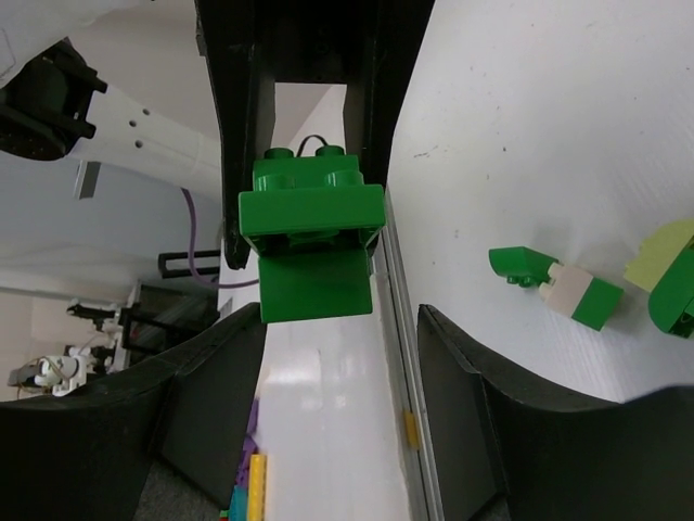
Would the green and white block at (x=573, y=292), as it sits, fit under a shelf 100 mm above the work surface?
yes
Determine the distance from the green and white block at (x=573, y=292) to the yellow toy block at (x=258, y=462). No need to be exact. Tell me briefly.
Best guess: 581 mm.
